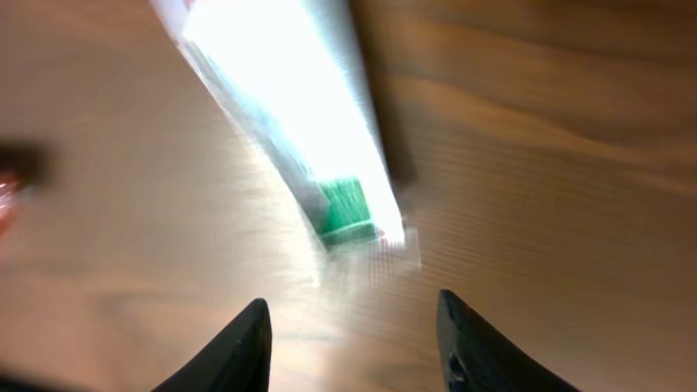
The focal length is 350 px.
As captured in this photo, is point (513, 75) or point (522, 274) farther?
point (522, 274)

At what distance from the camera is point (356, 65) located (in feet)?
0.538

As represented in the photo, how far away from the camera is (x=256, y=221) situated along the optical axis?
8.84 inches

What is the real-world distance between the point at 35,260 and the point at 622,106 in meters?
0.404

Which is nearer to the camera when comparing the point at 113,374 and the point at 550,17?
the point at 550,17

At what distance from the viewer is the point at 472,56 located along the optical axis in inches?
6.23

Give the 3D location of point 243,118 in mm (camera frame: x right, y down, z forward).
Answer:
(-54, -41, 188)

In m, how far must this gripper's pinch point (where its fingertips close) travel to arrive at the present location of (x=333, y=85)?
0.113

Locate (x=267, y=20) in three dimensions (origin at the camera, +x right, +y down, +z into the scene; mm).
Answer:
(-35, -78, 157)

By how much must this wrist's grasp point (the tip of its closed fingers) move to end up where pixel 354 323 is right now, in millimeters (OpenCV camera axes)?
(7, 60, 164)

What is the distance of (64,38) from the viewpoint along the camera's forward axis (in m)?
0.182

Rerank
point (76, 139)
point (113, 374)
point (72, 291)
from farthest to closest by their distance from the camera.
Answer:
point (113, 374) > point (72, 291) > point (76, 139)

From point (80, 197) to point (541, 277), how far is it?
0.304 meters

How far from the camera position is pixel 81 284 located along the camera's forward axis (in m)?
0.287

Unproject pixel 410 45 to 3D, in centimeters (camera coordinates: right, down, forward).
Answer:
(2.9, -6.8, 16.0)

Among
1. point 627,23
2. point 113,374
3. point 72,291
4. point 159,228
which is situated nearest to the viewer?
point 627,23

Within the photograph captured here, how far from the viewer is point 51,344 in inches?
13.39

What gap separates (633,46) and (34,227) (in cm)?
37.9

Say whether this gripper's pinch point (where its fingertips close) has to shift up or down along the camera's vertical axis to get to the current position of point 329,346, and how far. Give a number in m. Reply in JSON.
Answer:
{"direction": "down", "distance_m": 0.085}

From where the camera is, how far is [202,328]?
0.291 metres

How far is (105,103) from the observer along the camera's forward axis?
0.197 m

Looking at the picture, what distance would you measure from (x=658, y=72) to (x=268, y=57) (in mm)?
172

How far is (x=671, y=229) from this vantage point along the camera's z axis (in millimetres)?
187

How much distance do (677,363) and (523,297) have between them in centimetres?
11.6

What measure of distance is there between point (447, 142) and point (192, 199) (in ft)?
0.517

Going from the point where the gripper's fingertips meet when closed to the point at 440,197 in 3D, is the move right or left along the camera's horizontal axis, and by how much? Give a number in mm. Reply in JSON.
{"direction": "right", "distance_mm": 53}

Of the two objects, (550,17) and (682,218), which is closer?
(550,17)
